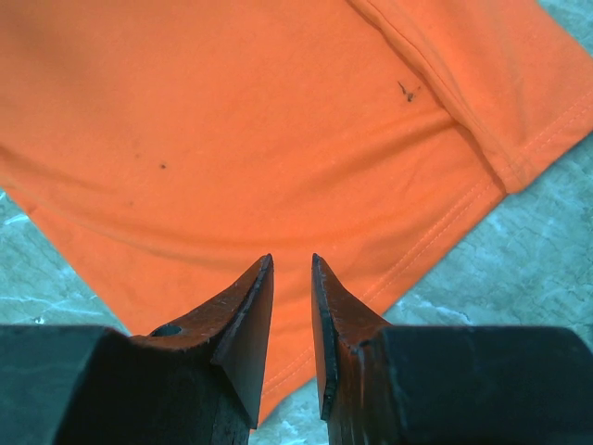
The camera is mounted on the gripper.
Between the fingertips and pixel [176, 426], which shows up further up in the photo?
The fingertips
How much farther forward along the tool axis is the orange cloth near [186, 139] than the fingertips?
131 mm
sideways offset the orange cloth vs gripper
Left 80 mm
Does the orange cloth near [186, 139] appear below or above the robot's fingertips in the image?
Above
